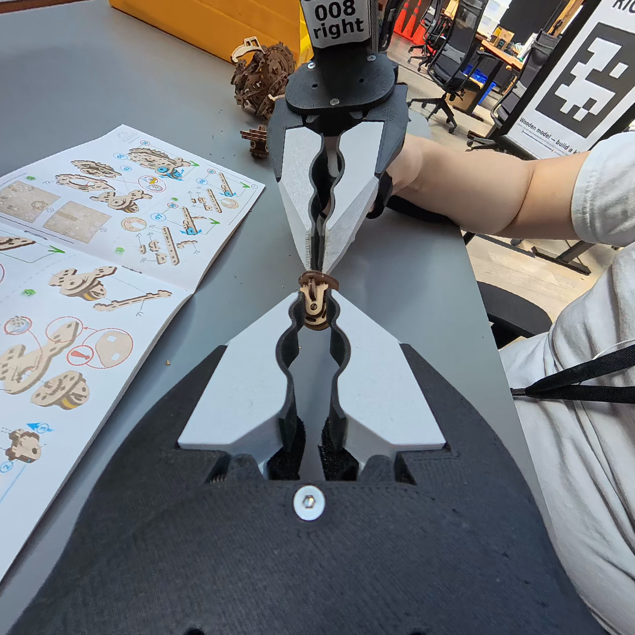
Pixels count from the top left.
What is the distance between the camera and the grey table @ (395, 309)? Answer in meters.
The depth is 0.237 meters.

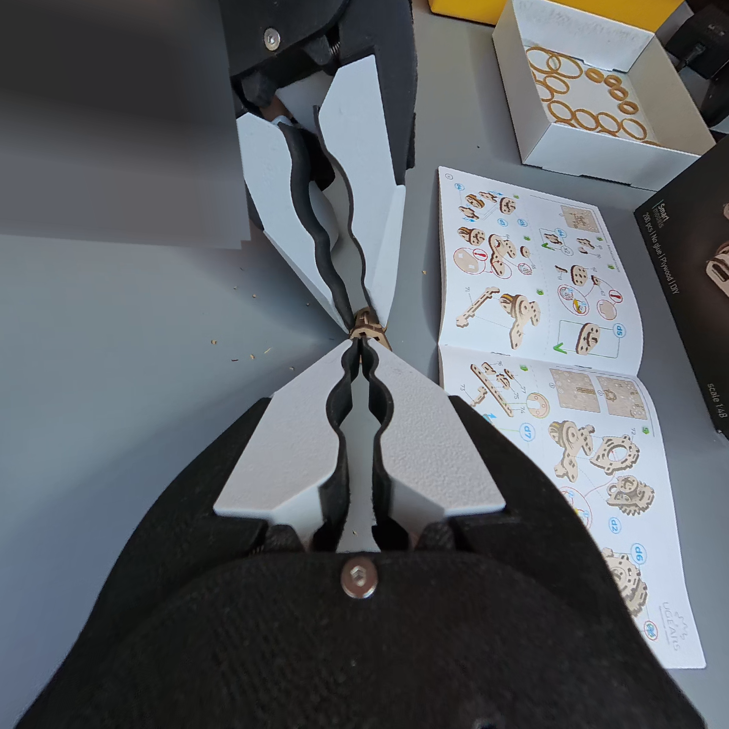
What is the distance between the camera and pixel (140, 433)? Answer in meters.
The depth is 0.141 meters.

